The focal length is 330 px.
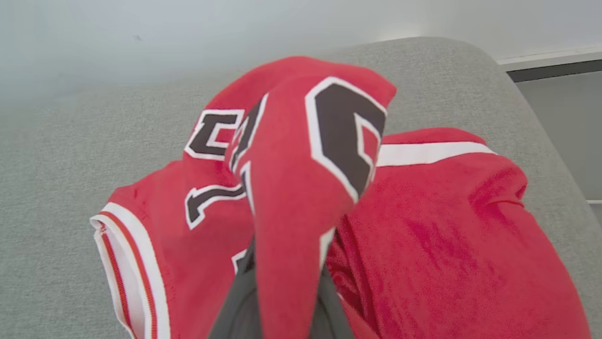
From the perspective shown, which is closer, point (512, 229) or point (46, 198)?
point (512, 229)

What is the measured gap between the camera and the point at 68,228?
275 mm

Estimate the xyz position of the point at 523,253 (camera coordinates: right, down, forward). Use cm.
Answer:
(13.5, 5.1, 20.1)

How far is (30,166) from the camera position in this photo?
323 millimetres

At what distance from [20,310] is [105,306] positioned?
0.084m

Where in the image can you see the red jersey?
(434, 235)

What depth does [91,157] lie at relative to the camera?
315 mm

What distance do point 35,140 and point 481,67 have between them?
1.565 ft

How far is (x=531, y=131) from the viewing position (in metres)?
0.289

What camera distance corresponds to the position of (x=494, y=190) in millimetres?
220

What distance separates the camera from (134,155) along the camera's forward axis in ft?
1.011

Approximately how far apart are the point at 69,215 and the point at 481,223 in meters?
0.331

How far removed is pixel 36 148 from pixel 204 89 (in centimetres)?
19.5

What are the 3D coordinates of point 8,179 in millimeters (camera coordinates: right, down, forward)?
(-304, 10, 317)

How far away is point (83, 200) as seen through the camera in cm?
28.8

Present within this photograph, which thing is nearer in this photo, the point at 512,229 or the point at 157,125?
the point at 512,229

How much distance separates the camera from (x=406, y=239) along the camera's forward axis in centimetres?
20.1

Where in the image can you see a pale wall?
(63, 2)
